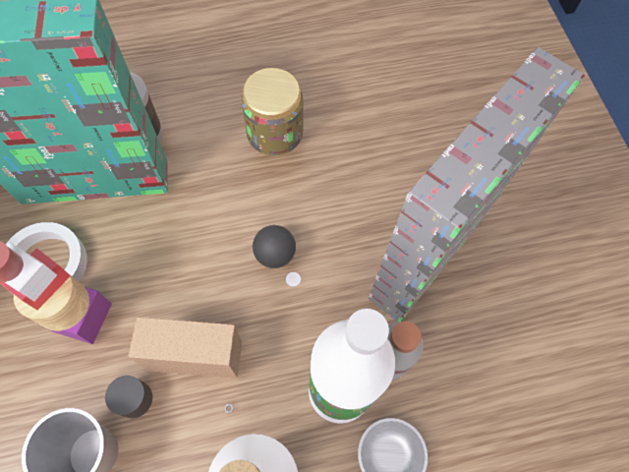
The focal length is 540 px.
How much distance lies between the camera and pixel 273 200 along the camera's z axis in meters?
0.76

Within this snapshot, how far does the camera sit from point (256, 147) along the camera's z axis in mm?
782

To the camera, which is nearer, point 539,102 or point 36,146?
point 539,102

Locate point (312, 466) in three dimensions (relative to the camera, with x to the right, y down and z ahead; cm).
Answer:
(-0.3, 26.6, 62.5)

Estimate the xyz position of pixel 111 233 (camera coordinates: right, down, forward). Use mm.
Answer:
(-276, -3, 738)

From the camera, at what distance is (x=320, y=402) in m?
0.55

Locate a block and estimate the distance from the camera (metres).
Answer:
(30, 275), 0.524 metres

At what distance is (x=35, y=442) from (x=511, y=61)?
2.769ft

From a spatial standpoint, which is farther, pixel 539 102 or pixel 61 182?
pixel 61 182

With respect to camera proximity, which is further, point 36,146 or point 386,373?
point 36,146

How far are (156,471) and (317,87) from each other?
58.1 cm

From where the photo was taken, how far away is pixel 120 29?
88.5cm

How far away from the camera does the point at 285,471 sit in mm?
433

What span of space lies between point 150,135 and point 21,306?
0.25 metres

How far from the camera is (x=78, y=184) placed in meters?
0.72

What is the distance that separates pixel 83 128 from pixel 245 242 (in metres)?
0.25

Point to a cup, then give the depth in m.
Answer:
(69, 444), 0.617 m

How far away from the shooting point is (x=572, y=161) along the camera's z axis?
31.54 inches

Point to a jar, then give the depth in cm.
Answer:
(272, 111), 70.3 cm

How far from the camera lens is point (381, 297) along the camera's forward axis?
669 millimetres

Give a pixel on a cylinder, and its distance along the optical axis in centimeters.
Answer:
(129, 396), 61.3 centimeters
